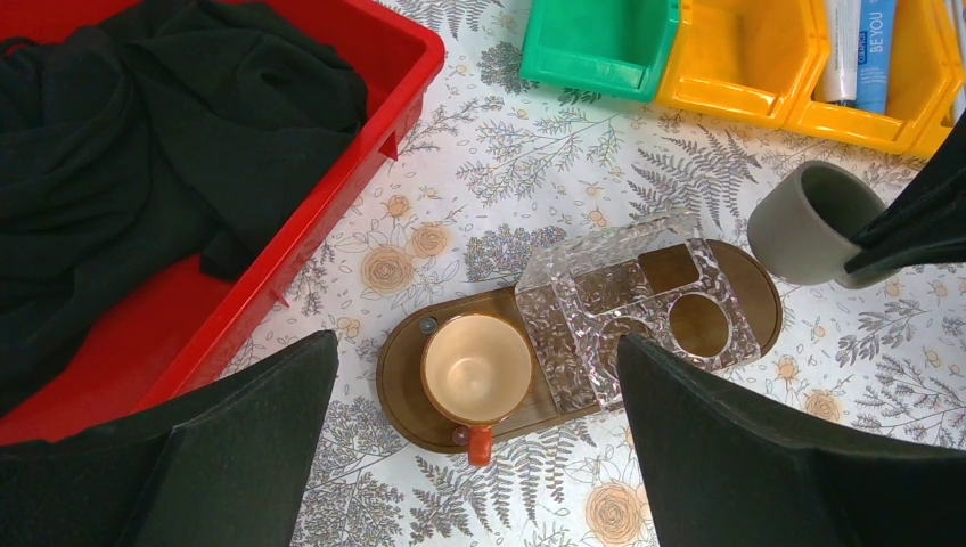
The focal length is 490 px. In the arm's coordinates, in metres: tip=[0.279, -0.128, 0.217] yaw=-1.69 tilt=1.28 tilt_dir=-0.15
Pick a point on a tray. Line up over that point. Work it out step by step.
Tray: at (420, 424)
Going straight down, the gripper lands at: (456, 405)
Offset right in the image ≈ -0.020 m
Offset up in the image ≈ -0.004 m
Image right, in the arm's axes = (cos(yaw), sin(yaw)) = (cos(-1.69), sin(-1.69)) = (-0.119, -0.993)
Image up, in the arm's axes = (-sin(yaw), cos(yaw)) = (0.993, -0.119)
Move = offset right * image right + offset up * image up = -0.020 * (-0.119, -0.993) + (-0.004) * (0.993, -0.119) = (-0.002, 0.020) m
Target = tip + move = (0.279, -0.128) + (-0.002, 0.020) = (0.277, -0.108) m
Distance to move = sqrt((-0.002)^2 + 0.020^2) = 0.02010 m
Lined up to begin with (within 0.02 m)? 0.02010 >= 0.02, so no
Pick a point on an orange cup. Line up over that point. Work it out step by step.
Orange cup: at (477, 353)
Going straight down, the gripper lands at: (456, 405)
Offset right in the image ≈ 0.012 m
Offset up in the image ≈ 0.030 m
Image right, in the arm's axes = (cos(yaw), sin(yaw)) = (cos(-1.69), sin(-1.69)) = (-0.119, -0.993)
Image up, in the arm's axes = (-sin(yaw), cos(yaw)) = (0.993, -0.119)
Move = offset right * image right + offset up * image up = 0.012 * (-0.119, -0.993) + 0.030 * (0.993, -0.119) = (0.028, -0.015) m
Target = tip + move = (0.279, -0.128) + (0.028, -0.015) = (0.307, -0.143) m
Distance to move = sqrt(0.028^2 + (-0.015)^2) = 0.032 m
Lined up to begin with (within 0.02 m)? 0.032 >= 0.02, so no
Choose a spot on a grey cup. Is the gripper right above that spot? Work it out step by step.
Grey cup: at (790, 228)
Going straight down, the gripper lands at: (456, 405)
Offset right in the image ≈ 0.182 m
Offset up in the image ≈ 0.093 m
Image right, in the arm's axes = (cos(yaw), sin(yaw)) = (cos(-1.69), sin(-1.69)) = (-0.119, -0.993)
Image up, in the arm's axes = (-sin(yaw), cos(yaw)) = (0.993, -0.119)
Move = offset right * image right + offset up * image up = 0.182 * (-0.119, -0.993) + 0.093 * (0.993, -0.119) = (0.071, -0.192) m
Target = tip + move = (0.279, -0.128) + (0.071, -0.192) = (0.350, -0.320) m
Distance to move = sqrt(0.071^2 + (-0.192)^2) = 0.205 m
Lined up (within 0.02 m)? 0.205 >= 0.02, so no
